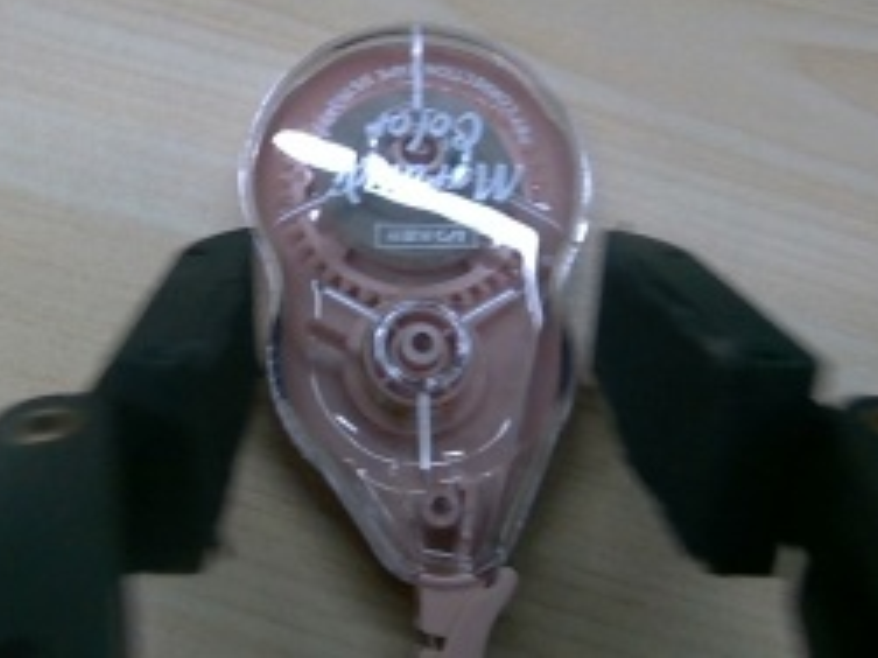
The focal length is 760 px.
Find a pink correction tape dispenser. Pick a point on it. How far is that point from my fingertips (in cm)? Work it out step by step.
Where the fingertips would meet: at (422, 296), depth: about 11.2 cm
Pink correction tape dispenser: at (411, 169), depth: about 9.2 cm
Forward = object depth - fingertip depth = 9.2 - 11.2 = -2.0 cm
Right of the fingertips: about -0.3 cm
Down from the fingertips: about -1.7 cm
Total distance = sqrt(forward^2 + right^2 + down^2) = sqrt((-2.0)^2 + (-0.3)^2 + (-1.7)^2) = 2.6 cm
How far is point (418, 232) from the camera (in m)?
0.089
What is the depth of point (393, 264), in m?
0.088
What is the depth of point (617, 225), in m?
0.124
